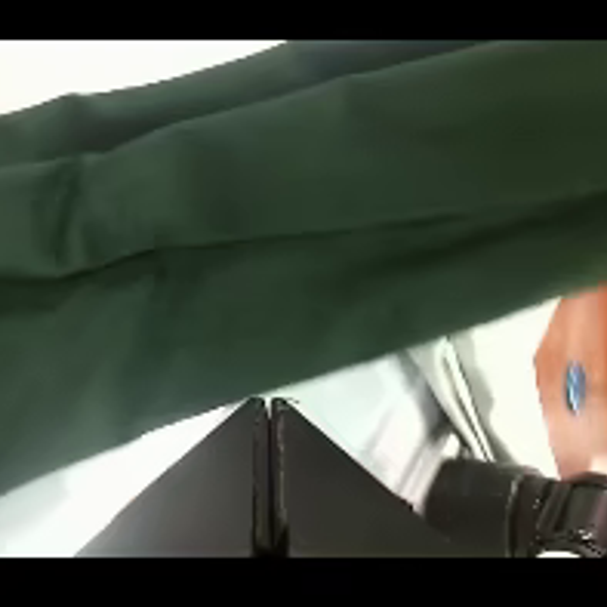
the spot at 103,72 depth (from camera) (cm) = 36.6
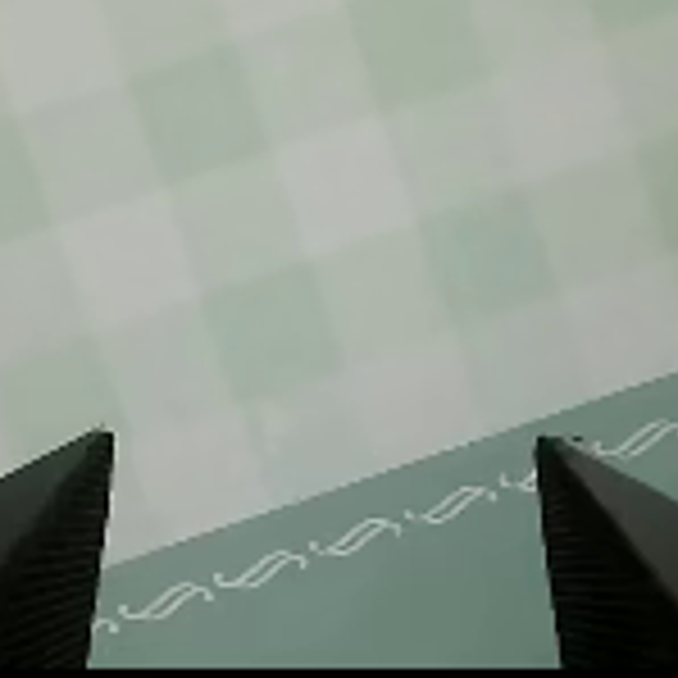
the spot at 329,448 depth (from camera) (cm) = 37.5
